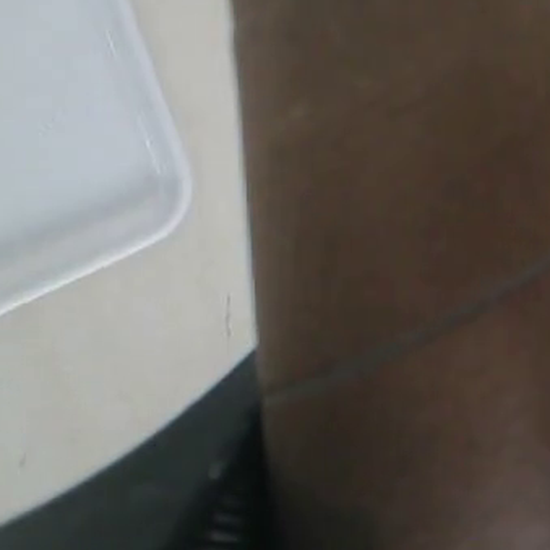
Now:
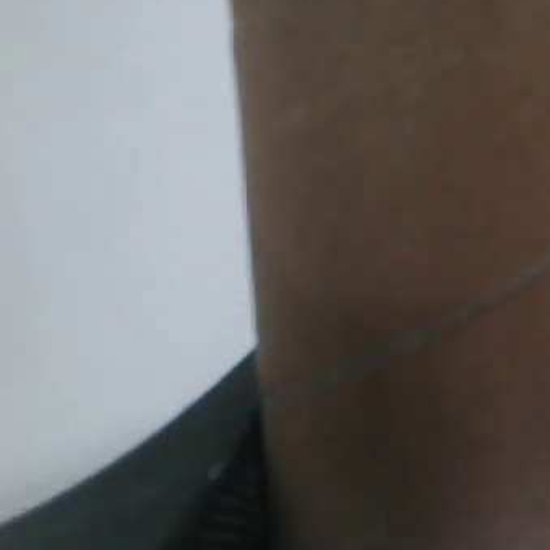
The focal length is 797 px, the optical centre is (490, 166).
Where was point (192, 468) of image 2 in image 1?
on the gripper
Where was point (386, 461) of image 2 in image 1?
moved
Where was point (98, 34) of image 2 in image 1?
out of view
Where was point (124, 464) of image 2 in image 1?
on the gripper
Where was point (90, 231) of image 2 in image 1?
out of view
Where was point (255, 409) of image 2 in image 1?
on the gripper
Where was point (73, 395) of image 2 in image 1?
out of view
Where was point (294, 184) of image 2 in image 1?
moved
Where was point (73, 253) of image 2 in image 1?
out of view
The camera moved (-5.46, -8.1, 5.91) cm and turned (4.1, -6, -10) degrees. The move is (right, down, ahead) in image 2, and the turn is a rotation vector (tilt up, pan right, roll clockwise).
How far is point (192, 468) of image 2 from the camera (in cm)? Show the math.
In image 1: it moves with the camera, so can't triangulate
Estimated depth ~ 7.7 cm
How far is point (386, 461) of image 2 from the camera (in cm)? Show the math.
In image 1: it moved, so can't triangulate
Estimated depth ~ 7.5 cm
